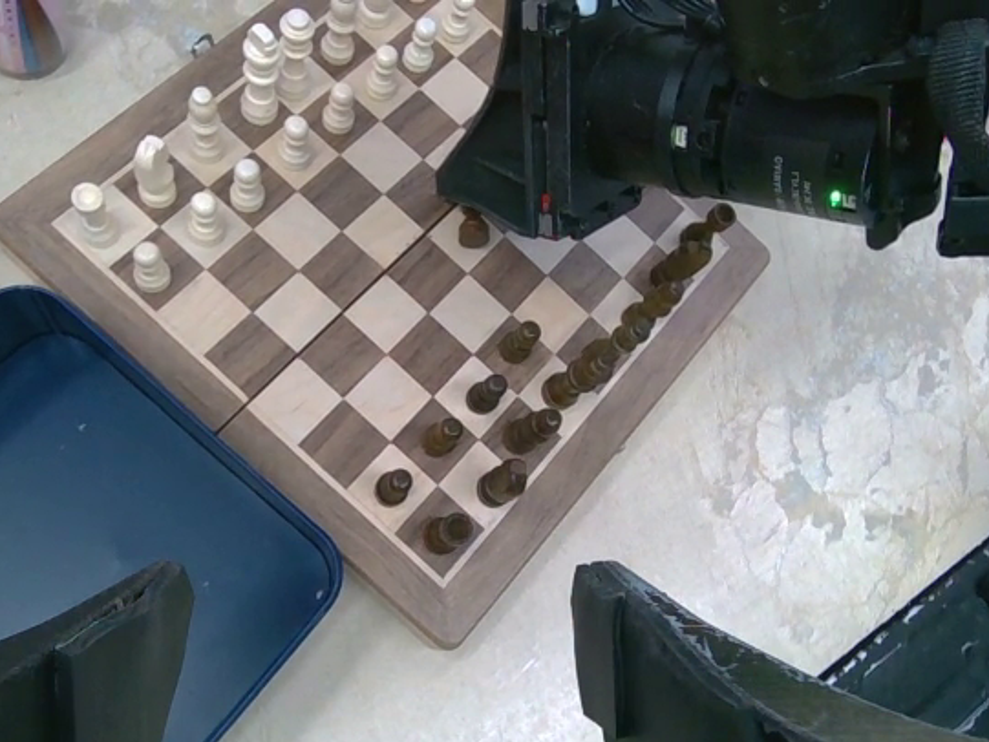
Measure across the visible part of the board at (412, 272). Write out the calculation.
True size ≈ 28.4 cm
Endpoints: (190, 66), (611, 456)
Apparent size = sqrt((611 - 190)^2 + (456 - 66)^2) = 574 px
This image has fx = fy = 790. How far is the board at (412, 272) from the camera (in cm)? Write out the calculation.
Distance = focal length * true size / apparent size = 790 * 28.4 / 574 = 39.1 cm
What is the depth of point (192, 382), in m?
0.351
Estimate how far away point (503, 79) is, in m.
0.317
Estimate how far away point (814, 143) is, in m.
0.244
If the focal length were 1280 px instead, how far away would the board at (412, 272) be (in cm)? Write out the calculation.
Distance = focal length * true size / apparent size = 1280 * 28.4 / 574 = 63.3 cm
